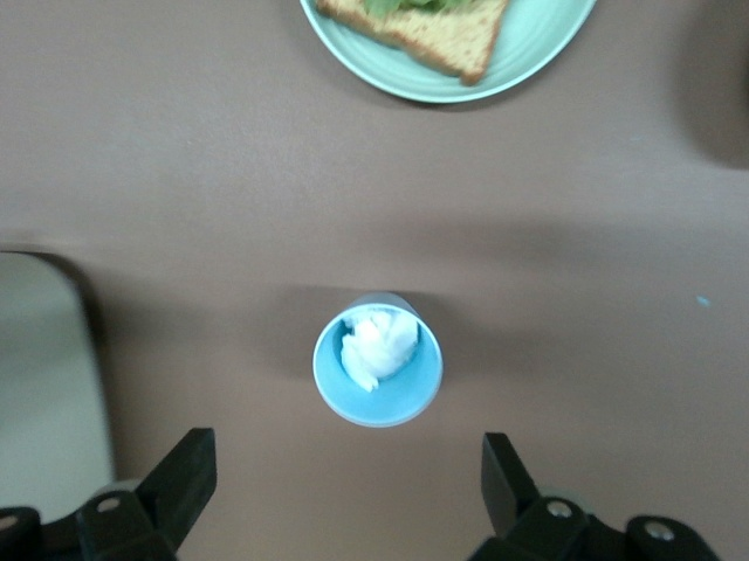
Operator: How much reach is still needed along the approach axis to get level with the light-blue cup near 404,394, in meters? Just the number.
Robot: 0.132
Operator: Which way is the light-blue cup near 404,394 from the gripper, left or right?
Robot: right
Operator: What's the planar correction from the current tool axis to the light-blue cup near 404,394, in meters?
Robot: 0.027 right and 0.021 down
